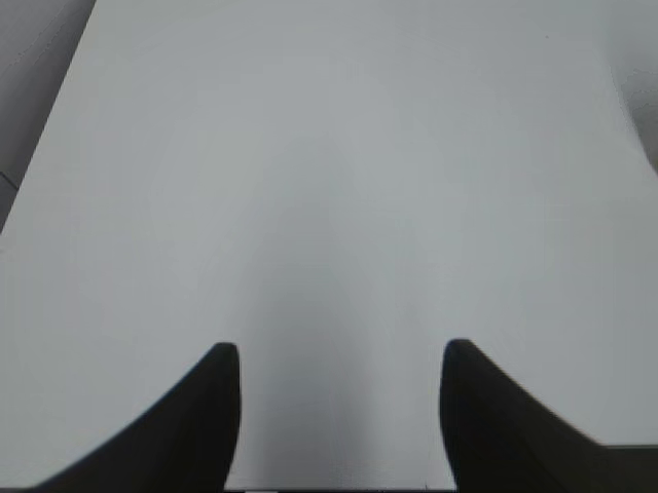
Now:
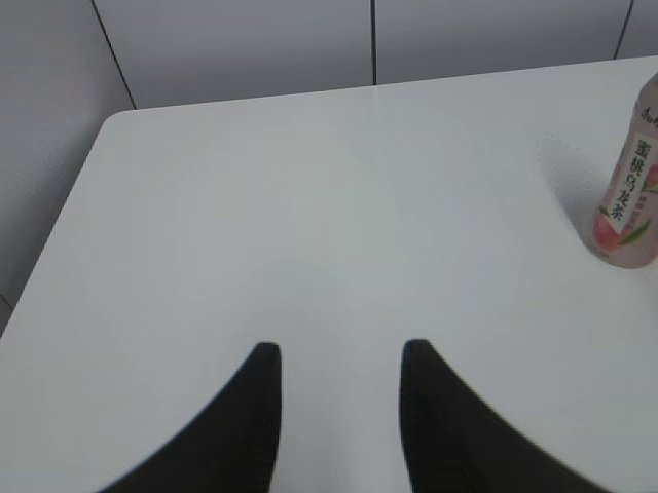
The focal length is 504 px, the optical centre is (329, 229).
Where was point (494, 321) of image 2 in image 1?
[532, 248]
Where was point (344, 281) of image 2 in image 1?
[370, 191]
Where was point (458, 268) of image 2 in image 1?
[498, 183]
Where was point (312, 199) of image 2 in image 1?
[338, 90]
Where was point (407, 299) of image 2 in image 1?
[438, 215]
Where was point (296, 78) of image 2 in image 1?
out of view
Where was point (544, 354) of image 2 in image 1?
[584, 288]
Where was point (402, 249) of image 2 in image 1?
[437, 156]
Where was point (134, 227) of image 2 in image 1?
[139, 111]
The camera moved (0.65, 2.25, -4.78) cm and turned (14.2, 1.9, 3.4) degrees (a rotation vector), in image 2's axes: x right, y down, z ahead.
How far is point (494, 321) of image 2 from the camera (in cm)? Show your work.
Match in image 1: (532, 248)
Lens distortion: small
Without the rotation = (532, 248) rotated by (-14.2, -1.9, -3.4) degrees = (525, 364)
Shift in y = 364 - 321 = 43 px
Pixels from centre = 364 - 229 = 135 px
Depth = (focal length * move down - pixels from centre * move ahead) / shift = (504 * 2.25 - 135 * (-4.78)) / 43 = (1134 - (-645.3)) / 43 = 1779.3 / 43 = 41.4 cm
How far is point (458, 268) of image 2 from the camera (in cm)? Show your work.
Match in image 1: (498, 183)
Lens distortion: small
Without the rotation = (498, 183) rotated by (-14.2, -1.9, -3.4) degrees = (481, 299)
Shift in y = 299 - 268 = 31 px
Pixels from centre = 299 - 229 = 70 px
Depth = (focal length * move down - pixels from centre * move ahead) / shift = (504 * 2.25 - 70 * (-4.78)) / 31 = (1134 - (-334.6)) / 31 = 1468.6 / 31 = 47.4 cm
